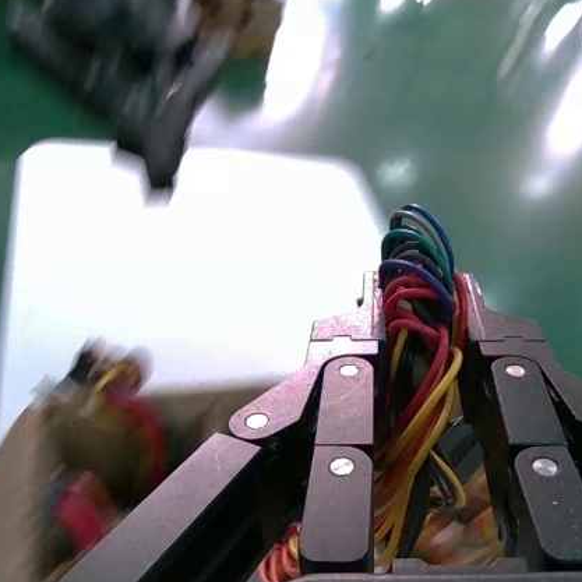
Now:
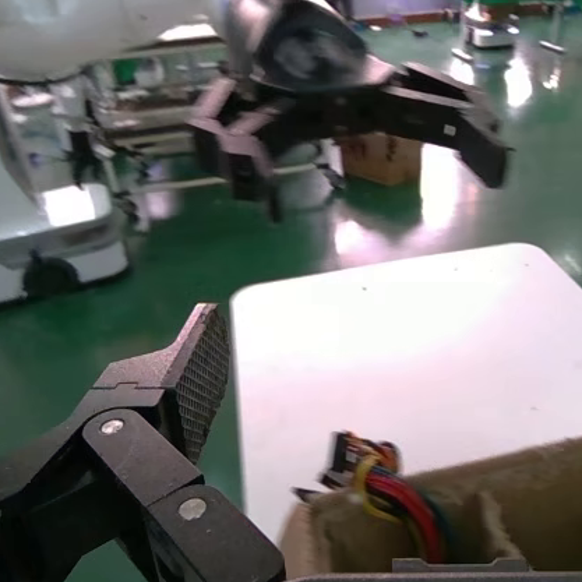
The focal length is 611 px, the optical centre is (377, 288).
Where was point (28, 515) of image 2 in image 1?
on the gripper
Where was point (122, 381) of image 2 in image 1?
moved
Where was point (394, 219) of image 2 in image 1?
[234, 95]
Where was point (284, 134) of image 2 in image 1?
moved
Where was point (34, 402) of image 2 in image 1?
out of view
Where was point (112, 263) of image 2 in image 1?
out of view
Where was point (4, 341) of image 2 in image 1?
out of view
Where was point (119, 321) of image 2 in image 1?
out of view
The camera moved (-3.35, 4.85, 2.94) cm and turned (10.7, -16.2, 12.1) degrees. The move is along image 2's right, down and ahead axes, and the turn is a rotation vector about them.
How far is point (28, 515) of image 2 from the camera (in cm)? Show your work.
Same point in image 1: it moves with the camera, so can't triangulate
Depth by eye ≈ 8.8 cm
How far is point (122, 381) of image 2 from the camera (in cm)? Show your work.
Same point in image 1: it moved, so can't triangulate
Depth by eye ≈ 11.3 cm
